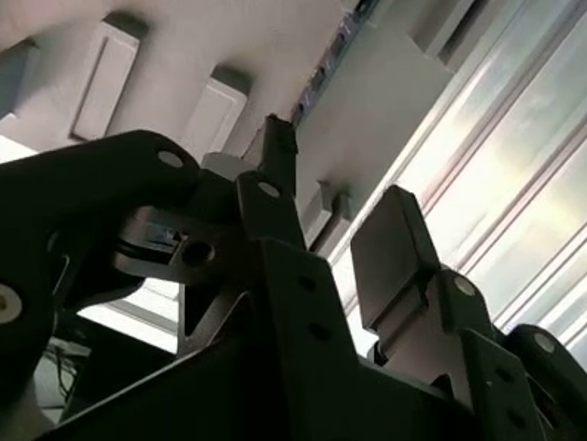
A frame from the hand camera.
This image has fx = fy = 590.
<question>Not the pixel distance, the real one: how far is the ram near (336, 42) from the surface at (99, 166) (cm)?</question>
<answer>15.2</answer>
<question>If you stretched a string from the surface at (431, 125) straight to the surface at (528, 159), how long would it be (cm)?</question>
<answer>5.0</answer>
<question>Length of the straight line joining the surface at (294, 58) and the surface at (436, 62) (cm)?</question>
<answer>5.8</answer>
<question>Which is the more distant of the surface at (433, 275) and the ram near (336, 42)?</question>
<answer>ram near (336, 42)</answer>
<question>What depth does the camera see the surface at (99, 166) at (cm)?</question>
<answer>10.1</answer>
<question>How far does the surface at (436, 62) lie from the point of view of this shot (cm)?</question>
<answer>24.1</answer>
